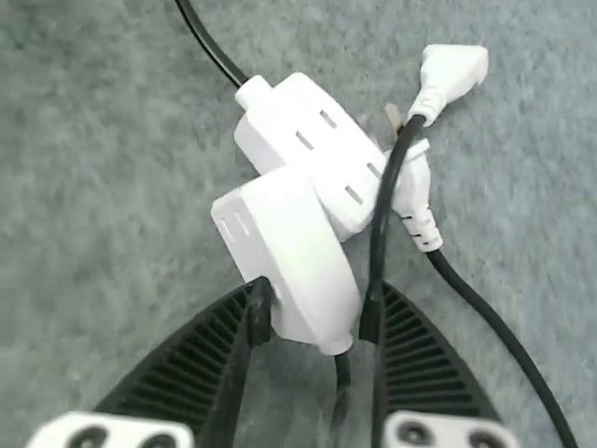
What distance separates the point at (155, 342) from the camera?

123 mm

How far away does the slotted outlet block located at (317, 150) sit from the point where this was shot?

127 mm

Distance of the point at (539, 185) from the lens?

193 mm

So how far away from us is the point at (177, 217) in this picture?

130 mm

From where the camera sits, does the point at (213, 286) lie nearer than the point at (409, 259)?

yep

what is distance of the point at (296, 343) to the camera

139 mm

